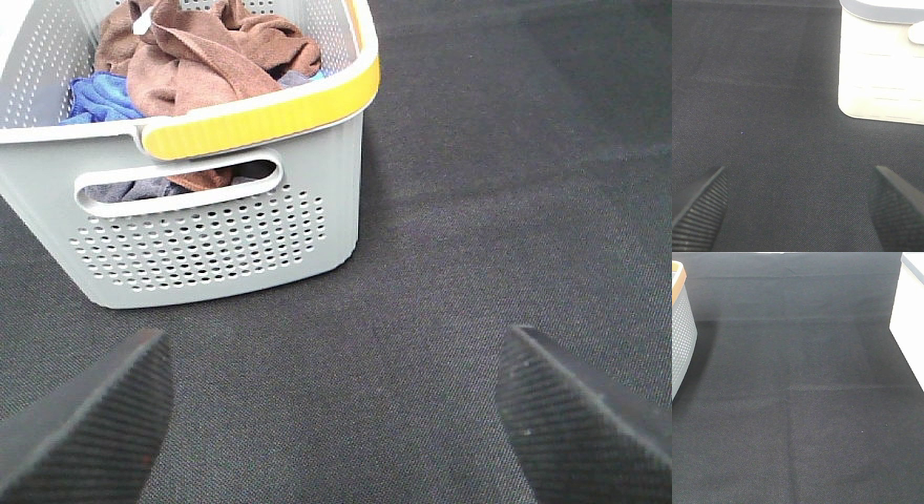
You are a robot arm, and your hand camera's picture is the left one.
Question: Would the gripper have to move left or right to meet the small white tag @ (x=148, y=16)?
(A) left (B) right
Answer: (A)

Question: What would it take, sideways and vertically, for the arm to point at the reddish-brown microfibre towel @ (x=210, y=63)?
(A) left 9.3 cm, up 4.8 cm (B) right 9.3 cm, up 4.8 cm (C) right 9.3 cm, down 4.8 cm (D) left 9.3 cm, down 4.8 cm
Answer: (A)

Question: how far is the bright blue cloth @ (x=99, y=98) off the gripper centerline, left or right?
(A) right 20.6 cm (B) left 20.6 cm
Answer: (B)

